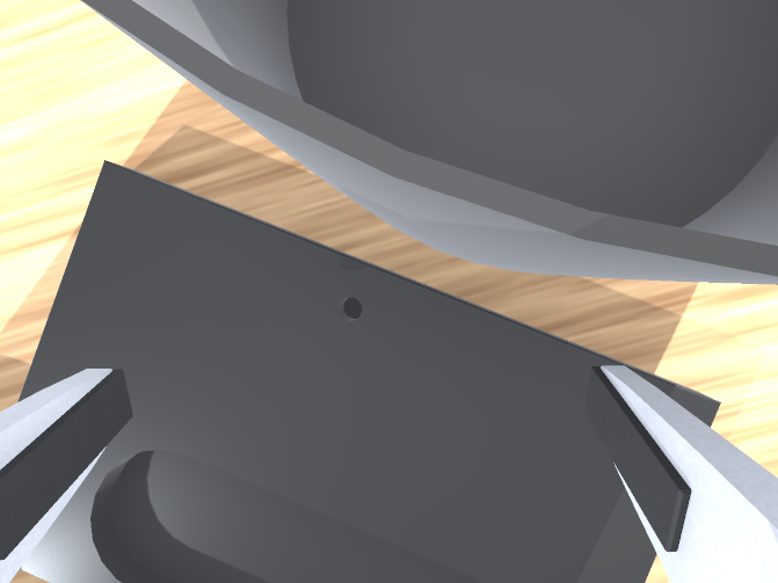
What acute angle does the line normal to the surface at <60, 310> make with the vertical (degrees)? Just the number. 0
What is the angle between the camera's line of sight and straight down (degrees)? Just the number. 7
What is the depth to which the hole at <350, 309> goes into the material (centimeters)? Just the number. 0.6
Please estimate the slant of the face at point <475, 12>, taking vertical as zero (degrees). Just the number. 90
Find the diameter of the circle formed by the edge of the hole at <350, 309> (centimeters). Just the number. 0.6
